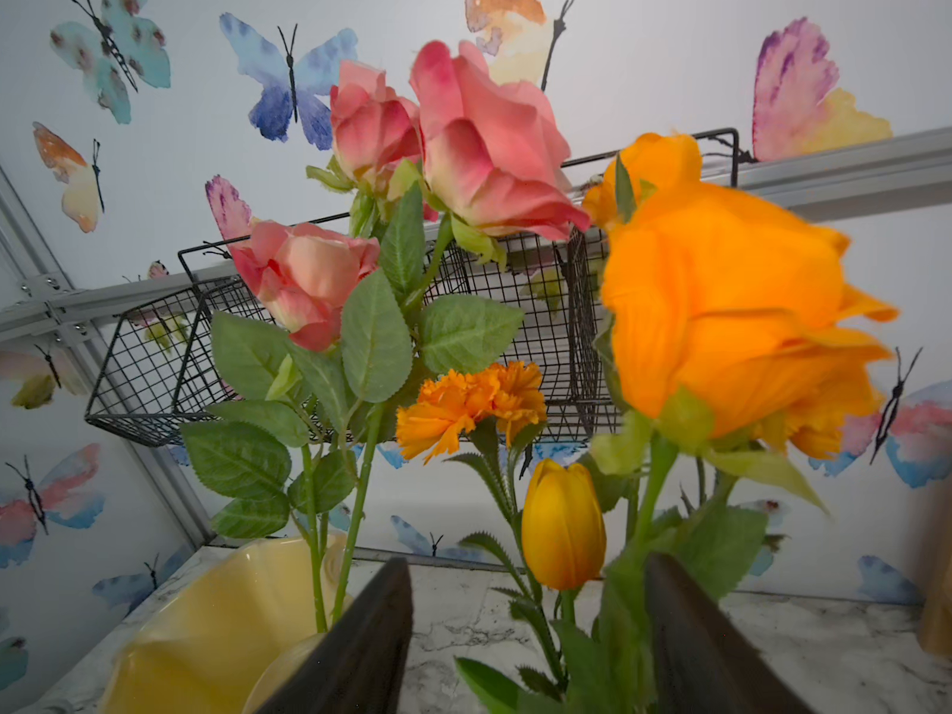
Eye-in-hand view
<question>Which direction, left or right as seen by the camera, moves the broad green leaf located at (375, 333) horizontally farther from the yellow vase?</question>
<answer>right</answer>
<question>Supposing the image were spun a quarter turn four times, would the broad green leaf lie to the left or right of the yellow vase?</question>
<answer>right</answer>
